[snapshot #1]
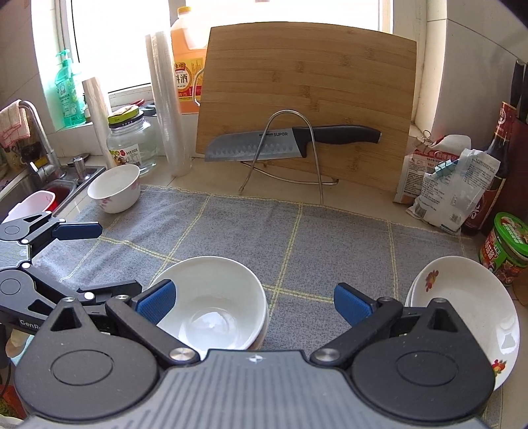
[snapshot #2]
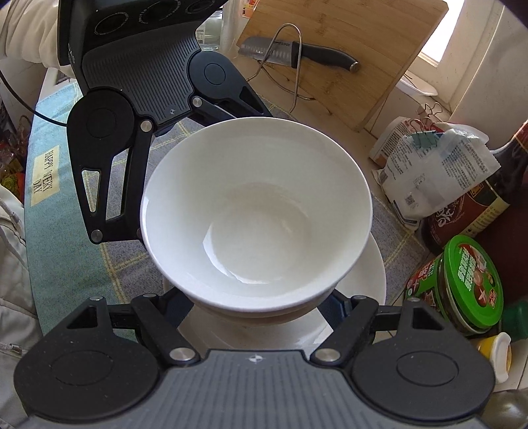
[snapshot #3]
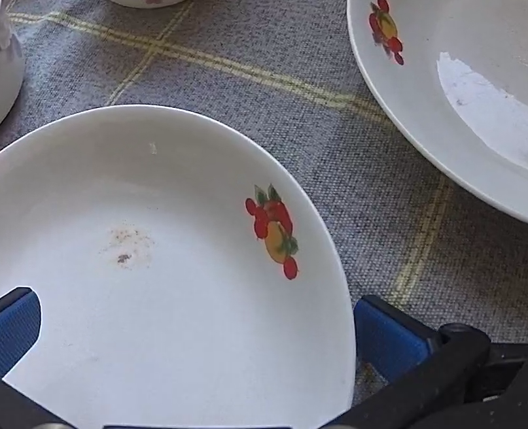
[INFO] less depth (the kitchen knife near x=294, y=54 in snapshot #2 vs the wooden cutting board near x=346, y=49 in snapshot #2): the wooden cutting board
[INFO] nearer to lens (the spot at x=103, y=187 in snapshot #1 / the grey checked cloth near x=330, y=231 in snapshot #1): the grey checked cloth near x=330, y=231 in snapshot #1
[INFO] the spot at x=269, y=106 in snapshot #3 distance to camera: 19.9 cm
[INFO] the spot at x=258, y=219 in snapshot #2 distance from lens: 14.4 cm
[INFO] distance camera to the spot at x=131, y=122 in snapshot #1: 42.2 cm
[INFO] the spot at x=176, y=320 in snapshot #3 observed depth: 16.4 cm
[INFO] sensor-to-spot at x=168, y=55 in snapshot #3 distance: 22.4 cm
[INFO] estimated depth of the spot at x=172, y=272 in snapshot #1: 21.3 cm
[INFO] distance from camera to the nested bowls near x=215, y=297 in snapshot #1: 21.7 cm
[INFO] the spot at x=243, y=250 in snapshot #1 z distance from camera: 32.2 cm
